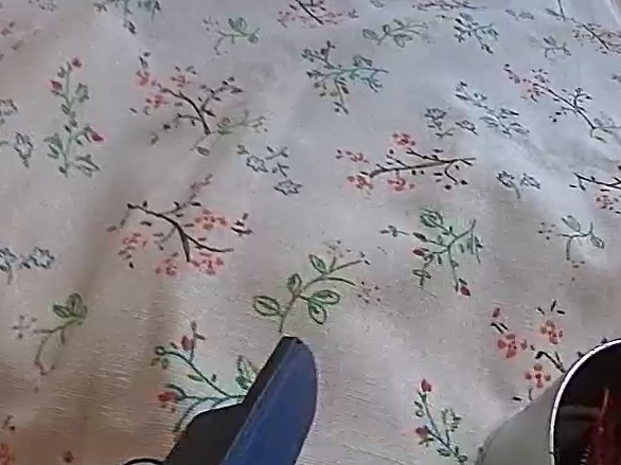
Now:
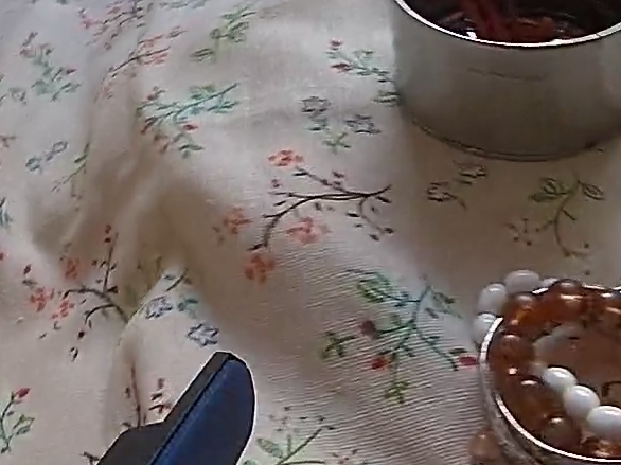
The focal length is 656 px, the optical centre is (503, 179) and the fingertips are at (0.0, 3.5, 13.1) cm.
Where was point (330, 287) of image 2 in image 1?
out of view
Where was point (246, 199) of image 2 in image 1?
out of view
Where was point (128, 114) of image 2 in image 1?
[147, 340]
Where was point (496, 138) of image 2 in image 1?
out of view
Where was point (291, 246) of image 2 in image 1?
out of view
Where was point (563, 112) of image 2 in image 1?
out of view
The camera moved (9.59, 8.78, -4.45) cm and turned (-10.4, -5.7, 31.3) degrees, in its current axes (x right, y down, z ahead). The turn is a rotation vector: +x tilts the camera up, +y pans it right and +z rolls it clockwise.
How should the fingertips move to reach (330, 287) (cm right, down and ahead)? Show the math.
Same point in image 1: out of view, so can't triangulate
Depth by eye ≈ 18.0 cm
Right of the camera ≈ -4.9 cm
Down from the camera ≈ 3.1 cm
From the fingertips = (right, down, depth) − fingertips = (-4.9, 3.1, 18.0) − (0.0, 3.5, 13.1) = (-4.9, -0.4, 4.9) cm
If I closed now, would that point be between the fingertips? no
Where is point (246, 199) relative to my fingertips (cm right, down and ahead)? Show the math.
Same point in image 1: out of view, so can't triangulate
Depth by eye ≈ 19.6 cm
Right of the camera ≈ -8.1 cm
Down from the camera ≈ 0.6 cm
From the fingertips = (right, down, depth) − fingertips = (-8.1, 0.6, 19.6) − (0.0, 3.5, 13.1) = (-8.1, -2.9, 6.5) cm
If I closed now, would that point be between the fingertips? no
